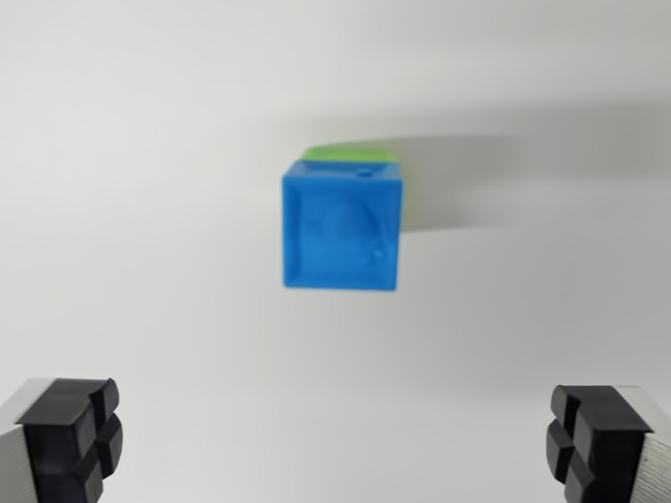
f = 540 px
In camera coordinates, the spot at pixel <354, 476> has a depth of 403 mm.
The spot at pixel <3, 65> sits 328 mm from the camera.
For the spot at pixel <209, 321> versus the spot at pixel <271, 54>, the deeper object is the spot at pixel <209, 321>.
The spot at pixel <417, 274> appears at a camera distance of 357 mm.
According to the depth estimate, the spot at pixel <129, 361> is 381 mm from the camera.
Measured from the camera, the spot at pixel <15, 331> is 377 mm away.
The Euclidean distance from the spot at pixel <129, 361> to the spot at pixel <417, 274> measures 208 mm.
